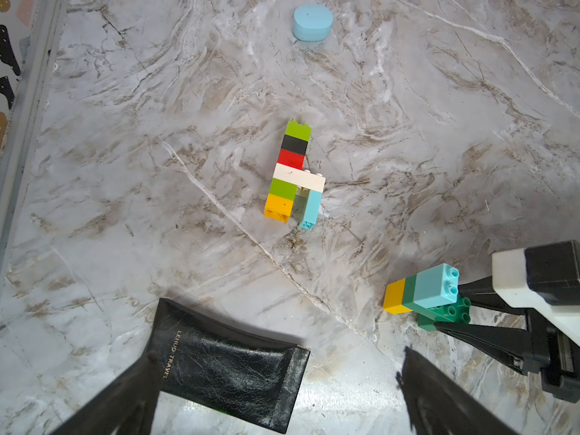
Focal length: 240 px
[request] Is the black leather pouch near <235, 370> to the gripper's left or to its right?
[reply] left
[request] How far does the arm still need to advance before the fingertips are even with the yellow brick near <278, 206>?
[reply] approx. 8.3 in
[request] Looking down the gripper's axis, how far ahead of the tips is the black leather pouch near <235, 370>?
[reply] approx. 4.3 in
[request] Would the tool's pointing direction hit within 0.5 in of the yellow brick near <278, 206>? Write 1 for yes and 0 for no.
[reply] 0
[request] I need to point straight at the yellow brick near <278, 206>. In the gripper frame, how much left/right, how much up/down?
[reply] 0.1 in to the left; 1.0 in down
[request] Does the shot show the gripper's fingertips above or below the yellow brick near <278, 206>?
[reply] below
